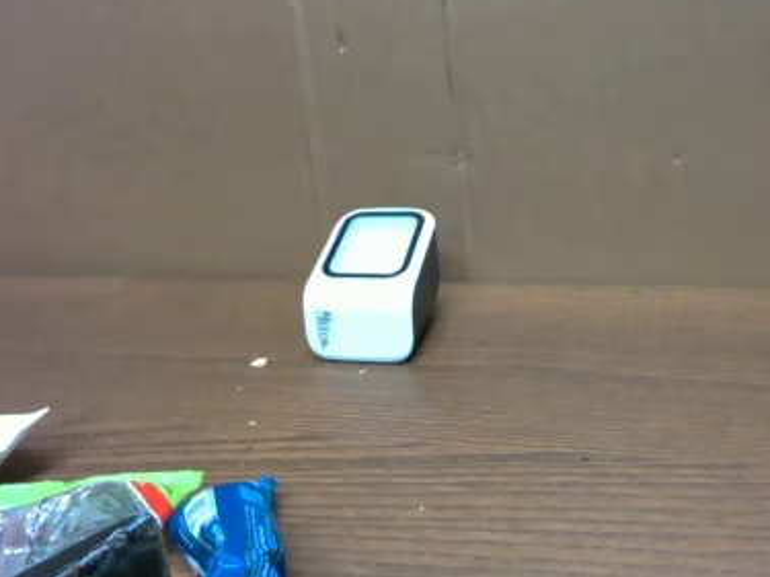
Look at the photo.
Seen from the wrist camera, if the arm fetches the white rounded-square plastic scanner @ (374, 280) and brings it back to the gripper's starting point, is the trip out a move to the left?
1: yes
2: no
1
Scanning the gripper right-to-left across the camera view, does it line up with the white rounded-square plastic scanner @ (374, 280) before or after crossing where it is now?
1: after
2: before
1
